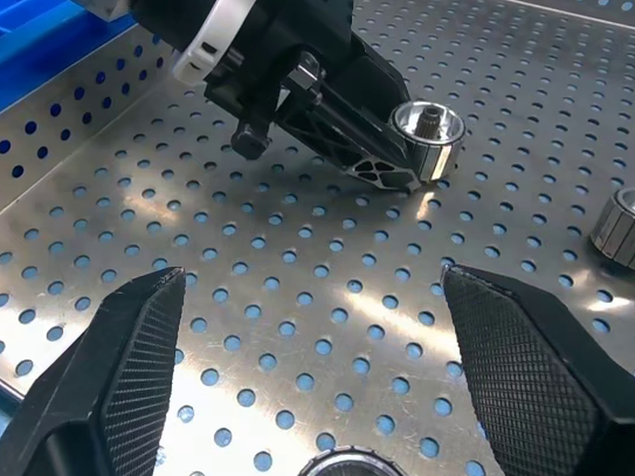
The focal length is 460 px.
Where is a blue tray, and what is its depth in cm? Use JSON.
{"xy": [27, 33], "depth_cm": 23.9}
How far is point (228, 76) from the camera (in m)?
0.192
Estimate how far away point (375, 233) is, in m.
0.234
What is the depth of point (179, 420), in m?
0.180
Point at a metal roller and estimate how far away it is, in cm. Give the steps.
Position in the image: (616, 232)
Edges: (616, 192), (616, 261)
Apparent size = 261 - 192 = 69 px
Actual size ~ 3.3 cm
Depth = focal length * actual size / apparent size = 460 * 3.3 / 69 = 22.0 cm
